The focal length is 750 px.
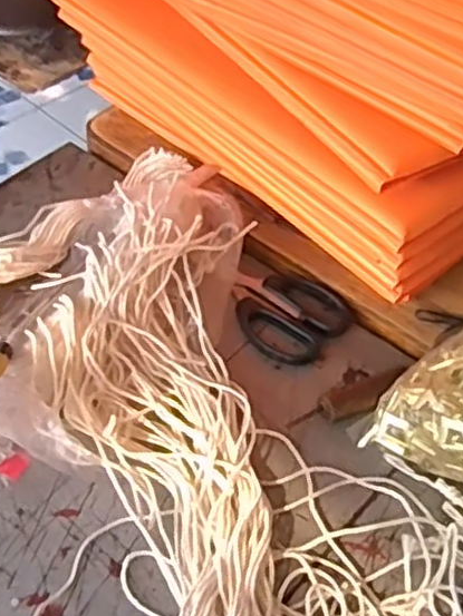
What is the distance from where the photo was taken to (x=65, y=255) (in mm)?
578

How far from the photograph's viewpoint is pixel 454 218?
483 mm

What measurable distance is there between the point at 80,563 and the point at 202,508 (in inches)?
3.04

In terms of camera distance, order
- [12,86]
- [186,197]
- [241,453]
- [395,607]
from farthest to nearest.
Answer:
[12,86], [186,197], [241,453], [395,607]

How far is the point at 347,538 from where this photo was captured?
44.6cm

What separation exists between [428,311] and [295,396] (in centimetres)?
11.9

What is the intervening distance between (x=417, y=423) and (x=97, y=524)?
20.5 cm

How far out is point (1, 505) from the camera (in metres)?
0.440

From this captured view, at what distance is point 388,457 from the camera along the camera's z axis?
1.599 feet

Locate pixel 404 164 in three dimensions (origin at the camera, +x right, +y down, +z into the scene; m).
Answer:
(0.095, -0.078, 0.429)

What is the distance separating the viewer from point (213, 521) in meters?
0.427

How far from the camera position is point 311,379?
1.734 feet

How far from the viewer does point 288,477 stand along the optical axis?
469 mm

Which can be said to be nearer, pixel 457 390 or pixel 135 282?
pixel 457 390

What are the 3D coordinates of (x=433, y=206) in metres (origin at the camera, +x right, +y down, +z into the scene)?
(0.119, -0.058, 0.458)

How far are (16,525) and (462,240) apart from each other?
0.349 meters

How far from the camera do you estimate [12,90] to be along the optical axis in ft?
7.345

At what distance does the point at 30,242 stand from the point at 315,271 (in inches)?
8.57

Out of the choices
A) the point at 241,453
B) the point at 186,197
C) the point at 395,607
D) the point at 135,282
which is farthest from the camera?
the point at 186,197

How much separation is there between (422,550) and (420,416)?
0.265ft

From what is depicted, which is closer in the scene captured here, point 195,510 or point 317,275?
point 195,510

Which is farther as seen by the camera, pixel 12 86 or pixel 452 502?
pixel 12 86

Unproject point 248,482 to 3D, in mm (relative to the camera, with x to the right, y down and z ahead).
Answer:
(10, 105, 443)
